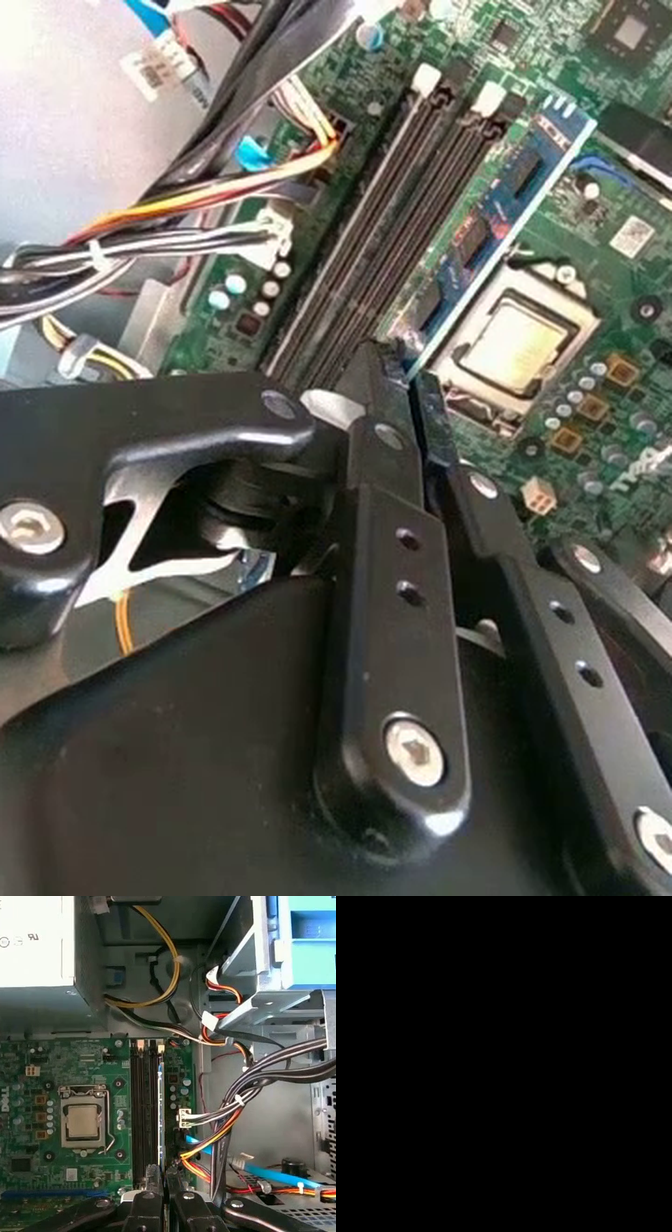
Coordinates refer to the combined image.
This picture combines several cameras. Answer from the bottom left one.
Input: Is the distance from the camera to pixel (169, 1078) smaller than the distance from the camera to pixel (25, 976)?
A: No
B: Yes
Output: A
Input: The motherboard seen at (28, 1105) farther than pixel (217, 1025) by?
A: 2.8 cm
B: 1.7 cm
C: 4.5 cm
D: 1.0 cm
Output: C
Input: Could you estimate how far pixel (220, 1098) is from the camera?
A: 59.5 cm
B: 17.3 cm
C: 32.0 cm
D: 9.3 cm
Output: C
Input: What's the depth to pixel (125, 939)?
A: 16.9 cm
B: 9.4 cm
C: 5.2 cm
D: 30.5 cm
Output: D
